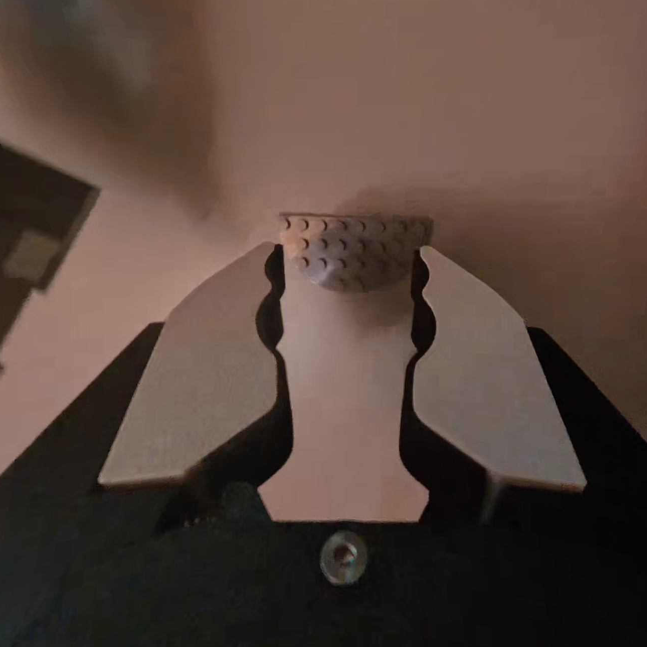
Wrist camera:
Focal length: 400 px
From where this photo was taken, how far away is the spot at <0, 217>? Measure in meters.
0.133
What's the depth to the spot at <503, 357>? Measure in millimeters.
83
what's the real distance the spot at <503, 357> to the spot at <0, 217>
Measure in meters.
0.154
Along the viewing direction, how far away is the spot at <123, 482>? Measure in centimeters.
6.6
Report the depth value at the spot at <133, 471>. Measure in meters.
0.067
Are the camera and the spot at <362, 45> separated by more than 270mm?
No.
